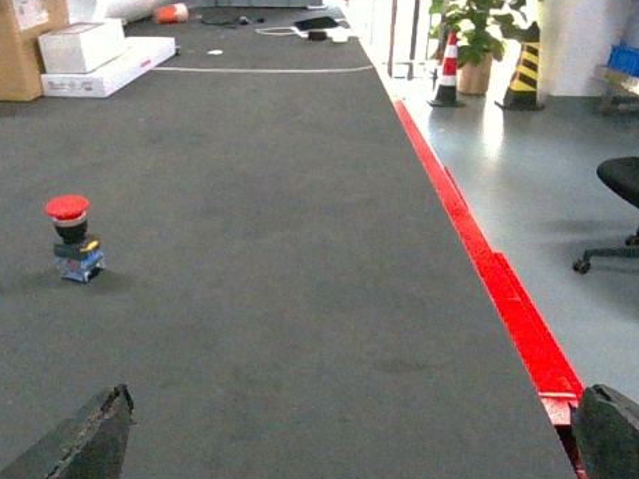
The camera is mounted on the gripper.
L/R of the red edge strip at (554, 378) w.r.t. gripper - Right
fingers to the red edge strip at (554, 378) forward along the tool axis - 0.26 m
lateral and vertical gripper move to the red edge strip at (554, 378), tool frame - Right by 0.19 m and down by 0.22 m
